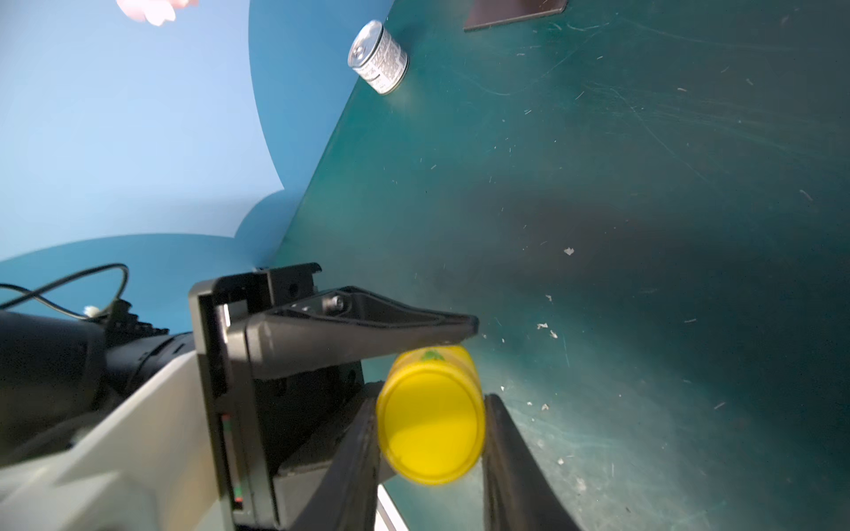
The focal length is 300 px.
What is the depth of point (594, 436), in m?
0.20
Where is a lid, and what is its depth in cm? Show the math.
Position in the image: (430, 427)
Edge pixels: (377, 423), (484, 423)
Span in the image = 484 - 377 = 107 px
Real span: about 3.0 cm
Depth = focal length * real span / span in the image = 300 * 3.0 / 107 = 8.4 cm
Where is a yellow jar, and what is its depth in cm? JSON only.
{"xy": [432, 361], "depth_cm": 8.5}
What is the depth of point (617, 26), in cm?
27.0
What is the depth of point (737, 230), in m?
0.18
